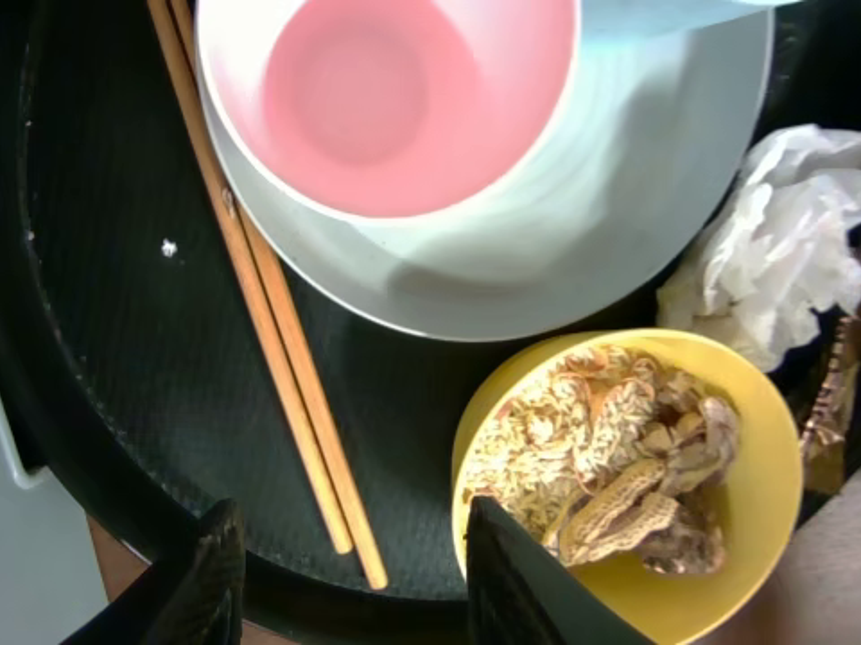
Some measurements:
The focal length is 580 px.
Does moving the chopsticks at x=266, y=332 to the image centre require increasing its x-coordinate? yes
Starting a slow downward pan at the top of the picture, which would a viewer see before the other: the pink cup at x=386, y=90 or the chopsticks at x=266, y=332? the pink cup
